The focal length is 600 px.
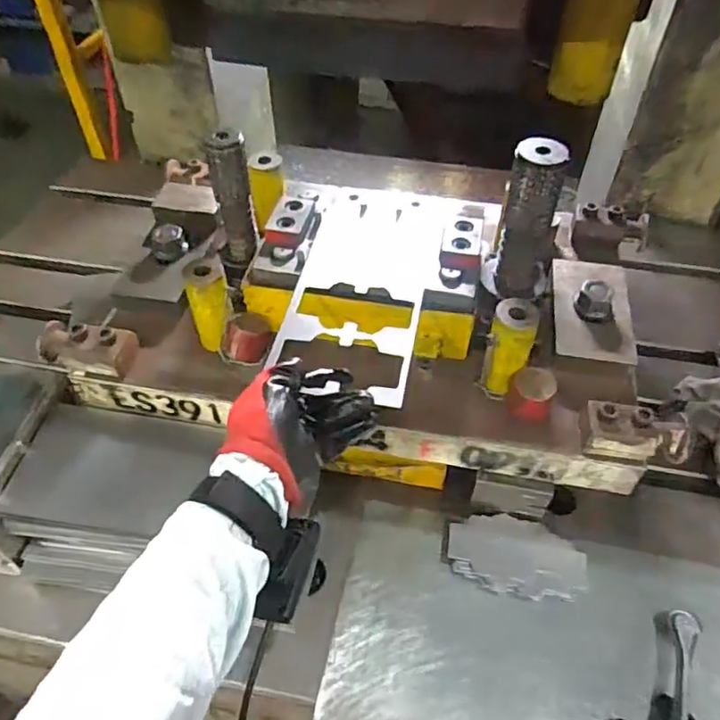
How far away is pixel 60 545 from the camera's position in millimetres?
611

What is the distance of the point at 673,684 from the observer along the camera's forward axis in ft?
1.722

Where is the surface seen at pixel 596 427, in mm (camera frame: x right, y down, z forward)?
(214, 61, 544)

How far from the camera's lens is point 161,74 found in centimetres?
100.3

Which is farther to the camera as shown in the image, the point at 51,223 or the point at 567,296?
the point at 51,223

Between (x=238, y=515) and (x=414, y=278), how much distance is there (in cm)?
30.2

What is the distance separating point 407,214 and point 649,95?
0.492 meters

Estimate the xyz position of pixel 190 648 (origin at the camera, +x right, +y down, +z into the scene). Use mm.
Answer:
(-92, 156, 330)

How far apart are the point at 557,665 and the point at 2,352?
2.690 feet

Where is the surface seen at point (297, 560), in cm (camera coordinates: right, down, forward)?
(-4.2, 13.7, 41.3)

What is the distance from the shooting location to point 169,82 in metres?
1.004

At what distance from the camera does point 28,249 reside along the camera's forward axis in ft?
3.286

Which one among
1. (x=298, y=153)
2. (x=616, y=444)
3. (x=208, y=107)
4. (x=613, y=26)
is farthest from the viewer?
(x=298, y=153)

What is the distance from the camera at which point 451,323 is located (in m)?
0.612

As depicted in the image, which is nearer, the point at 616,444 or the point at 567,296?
the point at 616,444

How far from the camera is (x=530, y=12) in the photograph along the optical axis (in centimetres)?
38.9

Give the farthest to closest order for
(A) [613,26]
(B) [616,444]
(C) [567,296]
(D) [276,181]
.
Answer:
1. (D) [276,181]
2. (C) [567,296]
3. (B) [616,444]
4. (A) [613,26]

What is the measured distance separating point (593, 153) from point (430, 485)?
858 mm

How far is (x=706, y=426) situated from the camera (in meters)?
0.716

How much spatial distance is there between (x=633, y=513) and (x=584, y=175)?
819 millimetres

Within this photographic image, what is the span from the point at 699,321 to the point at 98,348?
0.763 m

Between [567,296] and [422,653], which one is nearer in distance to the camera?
[422,653]

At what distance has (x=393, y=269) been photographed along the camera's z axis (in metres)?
0.601
